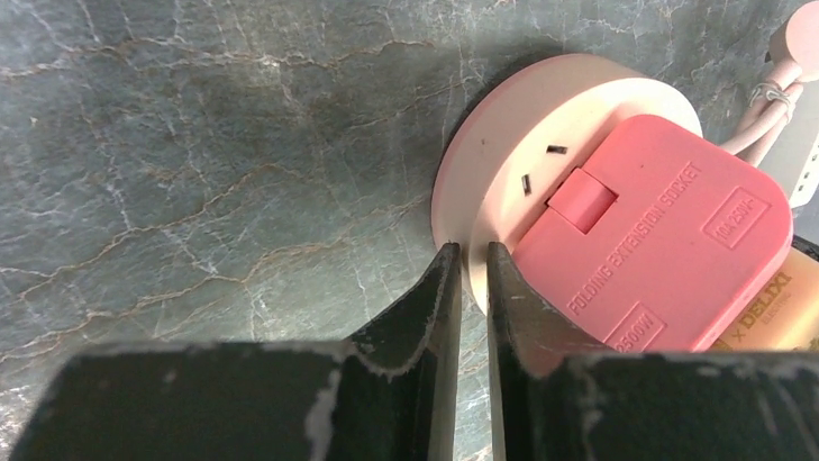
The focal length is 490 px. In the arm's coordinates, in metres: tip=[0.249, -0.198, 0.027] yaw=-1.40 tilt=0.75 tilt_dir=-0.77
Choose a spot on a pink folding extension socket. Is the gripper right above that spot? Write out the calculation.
Pink folding extension socket: pixel (656, 225)
Where the gripper would land: (427, 221)
Error right in the picture ≈ 0.035 m
Error up in the picture ≈ 0.015 m
Picture right, in the arm's axes = (cos(yaw), sin(yaw)) = (cos(-1.40), sin(-1.40)) = (0.170, -0.985)
Picture up, in the arm's axes = (-sin(yaw), cos(yaw)) = (0.985, 0.170)
Move = error right × picture right + error up × picture up = 0.035 × (0.170, -0.985) + 0.015 × (0.985, 0.170) = (0.021, -0.032) m
New position = tip + move = (0.249, -0.198) + (0.021, -0.032) = (0.270, -0.230) m
Distance to move = √(0.021² + (-0.032)²) = 0.038 m
Lined up (within 0.02 m)? 0.038 ≥ 0.02, so no
